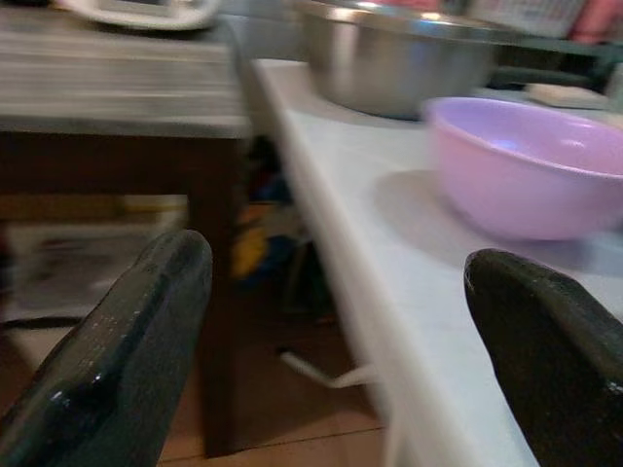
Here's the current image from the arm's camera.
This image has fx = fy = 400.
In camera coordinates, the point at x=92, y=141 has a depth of 0.36m.
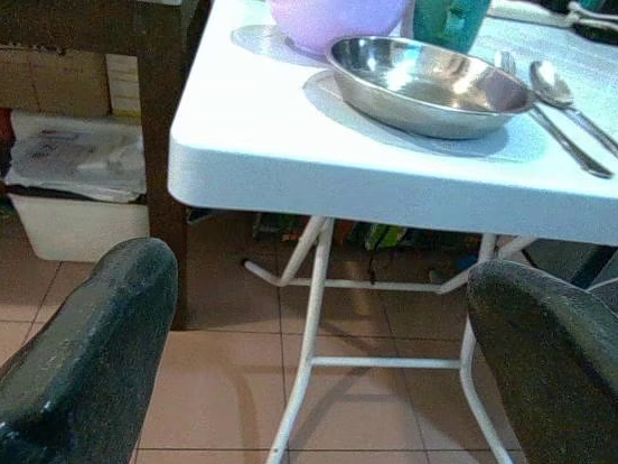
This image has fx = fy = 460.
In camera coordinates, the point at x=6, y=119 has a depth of 1.16m.
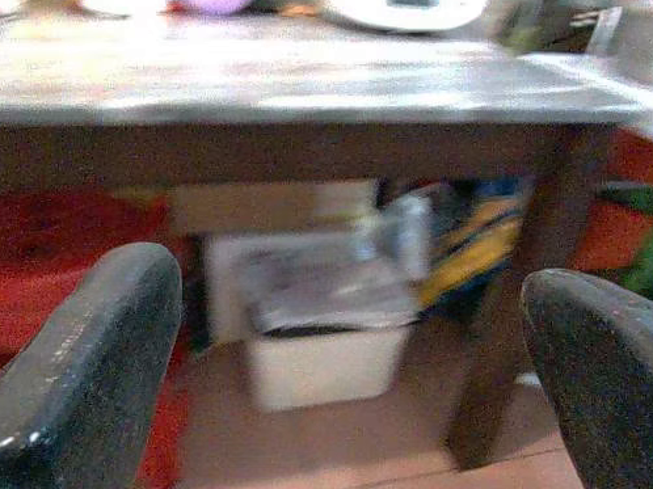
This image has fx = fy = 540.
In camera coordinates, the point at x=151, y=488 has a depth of 0.89m.
